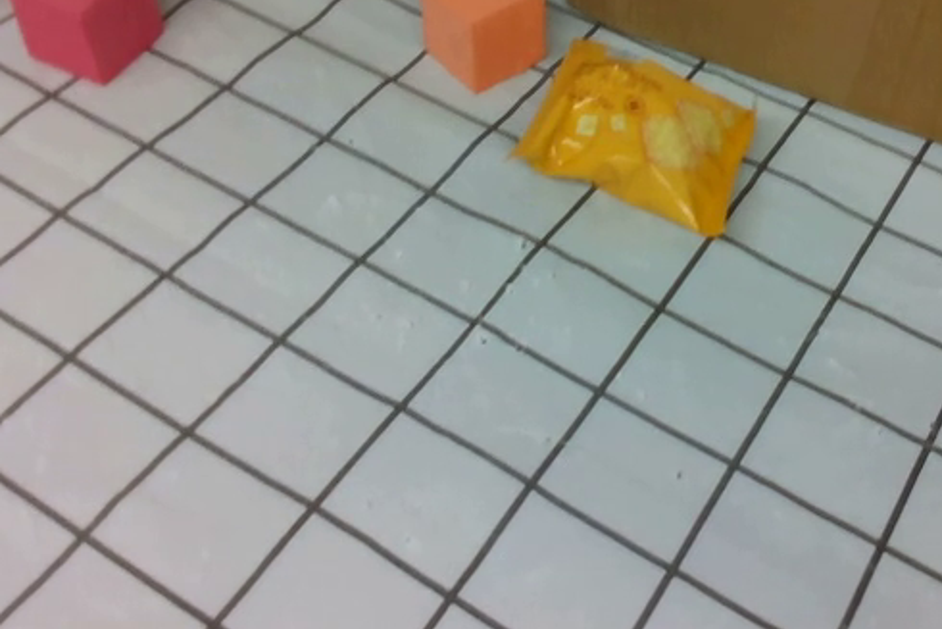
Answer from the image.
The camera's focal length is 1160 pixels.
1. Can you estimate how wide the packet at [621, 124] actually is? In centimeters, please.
Looks like 4.8 cm.
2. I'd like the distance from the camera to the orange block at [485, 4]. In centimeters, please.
It's 42.6 cm away.
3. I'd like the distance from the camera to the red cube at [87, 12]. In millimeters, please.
That's 404 mm.
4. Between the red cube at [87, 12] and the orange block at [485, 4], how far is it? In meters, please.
approx 0.136 m
